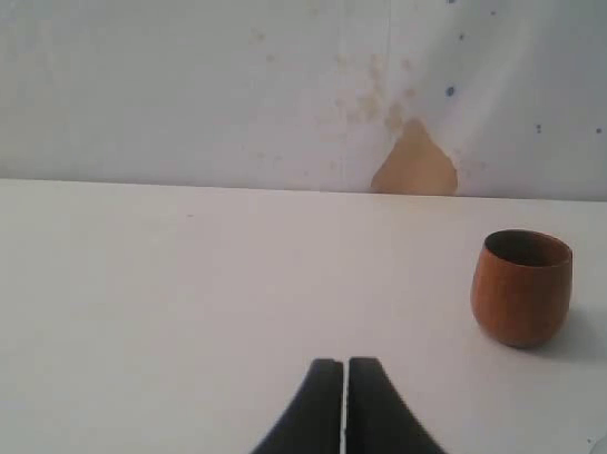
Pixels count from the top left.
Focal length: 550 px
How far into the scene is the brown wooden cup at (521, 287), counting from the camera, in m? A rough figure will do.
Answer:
0.41 metres
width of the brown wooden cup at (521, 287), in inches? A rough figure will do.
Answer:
3 inches
